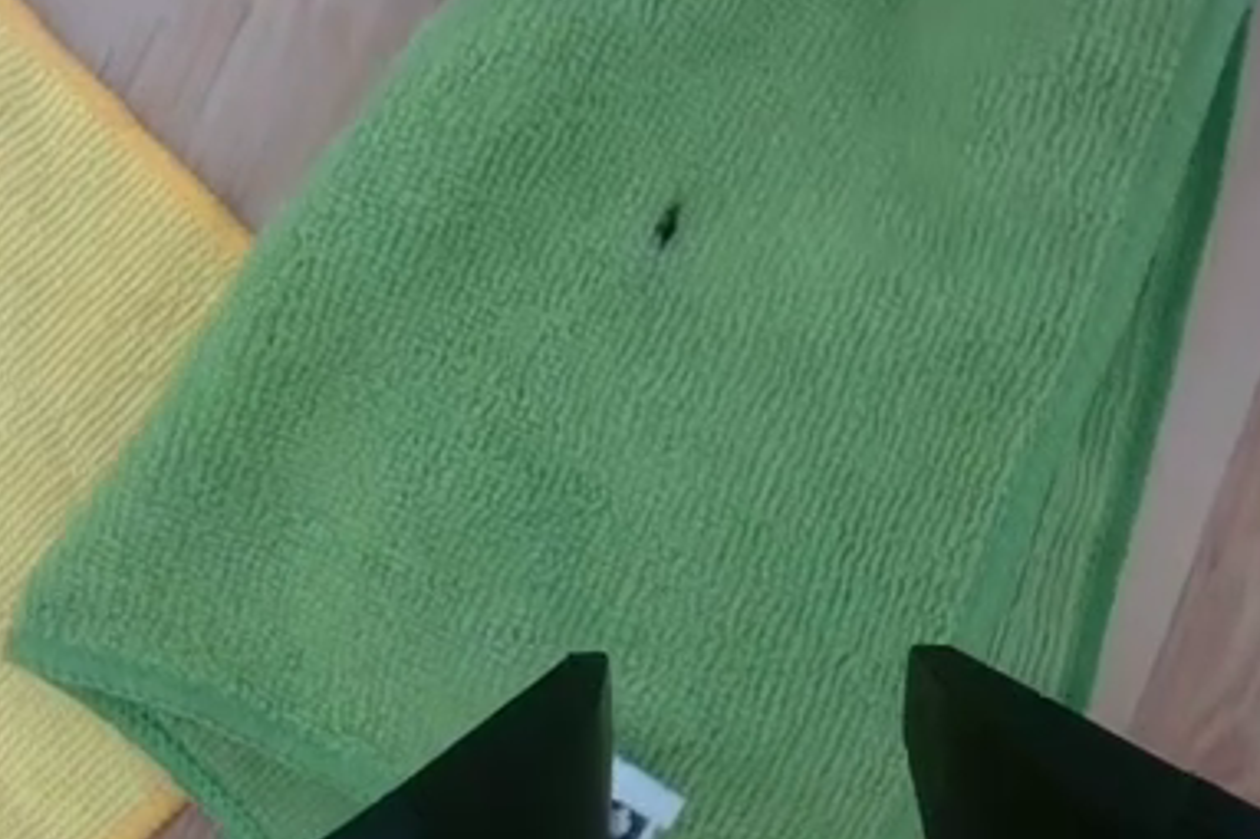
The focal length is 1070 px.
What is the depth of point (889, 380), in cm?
18.9
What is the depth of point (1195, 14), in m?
0.18
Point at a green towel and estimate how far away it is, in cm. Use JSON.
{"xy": [669, 386], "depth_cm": 18.8}
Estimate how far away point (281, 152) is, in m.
0.19
